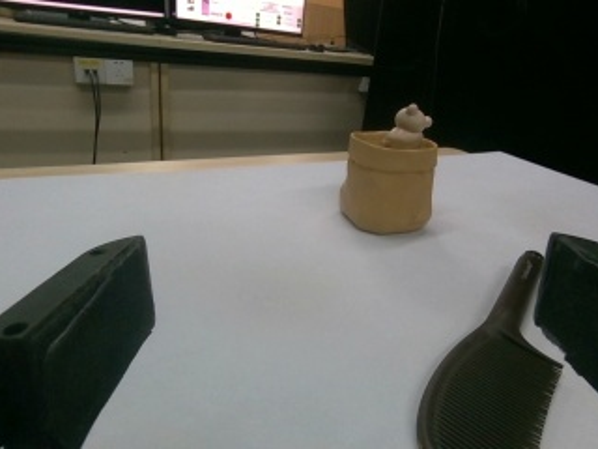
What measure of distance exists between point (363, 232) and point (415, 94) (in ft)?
4.296

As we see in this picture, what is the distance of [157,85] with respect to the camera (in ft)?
4.610

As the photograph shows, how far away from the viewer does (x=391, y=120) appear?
153.0 centimetres

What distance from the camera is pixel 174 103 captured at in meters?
1.474

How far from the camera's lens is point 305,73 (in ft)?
5.484

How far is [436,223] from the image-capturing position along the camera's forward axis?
1.286 ft

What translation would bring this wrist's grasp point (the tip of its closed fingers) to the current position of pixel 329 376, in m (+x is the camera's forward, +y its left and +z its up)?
(0.091, -0.005, -0.069)

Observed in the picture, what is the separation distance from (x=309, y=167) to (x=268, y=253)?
0.219 metres

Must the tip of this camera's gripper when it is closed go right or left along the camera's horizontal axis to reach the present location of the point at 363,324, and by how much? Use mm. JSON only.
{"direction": "right", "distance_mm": 28}

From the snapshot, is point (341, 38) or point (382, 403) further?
point (341, 38)

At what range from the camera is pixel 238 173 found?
454 millimetres

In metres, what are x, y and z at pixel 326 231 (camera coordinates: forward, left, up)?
(0.351, -0.023, -0.006)

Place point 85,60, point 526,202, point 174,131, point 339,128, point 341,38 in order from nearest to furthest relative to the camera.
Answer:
point 526,202
point 85,60
point 174,131
point 339,128
point 341,38

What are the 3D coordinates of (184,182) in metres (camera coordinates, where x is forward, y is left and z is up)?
(0.410, 0.116, 0.042)

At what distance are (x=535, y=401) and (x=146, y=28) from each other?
1723 millimetres

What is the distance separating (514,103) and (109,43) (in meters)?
1.316

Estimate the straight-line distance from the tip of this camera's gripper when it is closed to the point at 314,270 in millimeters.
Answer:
182

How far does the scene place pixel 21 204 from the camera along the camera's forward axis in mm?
329

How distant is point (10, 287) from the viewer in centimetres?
23.7

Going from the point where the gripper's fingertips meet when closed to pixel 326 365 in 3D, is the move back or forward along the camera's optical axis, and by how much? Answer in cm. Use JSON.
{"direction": "forward", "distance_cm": 9.7}

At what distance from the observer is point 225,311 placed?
24.1 cm

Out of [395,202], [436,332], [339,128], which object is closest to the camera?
[436,332]

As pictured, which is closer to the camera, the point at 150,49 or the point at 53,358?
the point at 53,358

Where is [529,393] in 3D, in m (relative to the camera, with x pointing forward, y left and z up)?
(0.200, -0.116, -0.085)

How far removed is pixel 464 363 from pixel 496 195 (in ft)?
1.100

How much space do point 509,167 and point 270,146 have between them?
1.249 metres

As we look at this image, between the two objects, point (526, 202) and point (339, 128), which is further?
point (339, 128)
